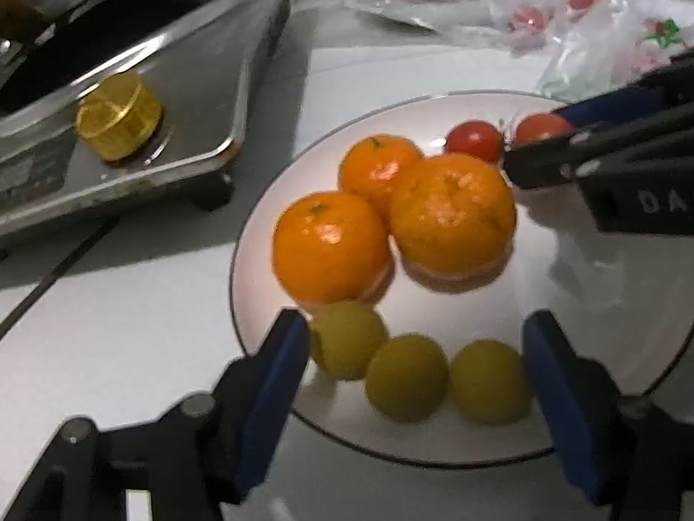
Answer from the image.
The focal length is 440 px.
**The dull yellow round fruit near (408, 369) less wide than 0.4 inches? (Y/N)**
N

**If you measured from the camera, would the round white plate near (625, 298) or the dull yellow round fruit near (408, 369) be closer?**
Should be the dull yellow round fruit.

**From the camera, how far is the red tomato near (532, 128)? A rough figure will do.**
It's 7 inches away.

